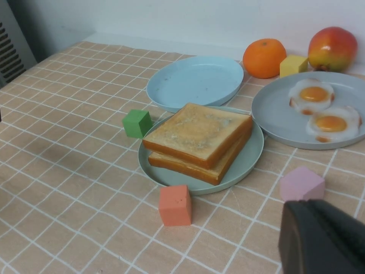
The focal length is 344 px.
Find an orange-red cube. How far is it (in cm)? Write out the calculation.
Pixel: (175, 204)
Edge pixels: (174, 186), (176, 225)
Size in pixels = sqrt((176 - 174)**2 + (225 - 186)**2) = 39 px
Physical size ~ 4.8 cm
Depth = focal length * physical size / size in pixels = 344 * 4.8 / 39 = 42.3 cm
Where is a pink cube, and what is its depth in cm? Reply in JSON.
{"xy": [301, 184], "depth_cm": 39.4}
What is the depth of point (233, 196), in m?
0.444
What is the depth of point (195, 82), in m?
0.680
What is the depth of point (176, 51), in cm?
81.5
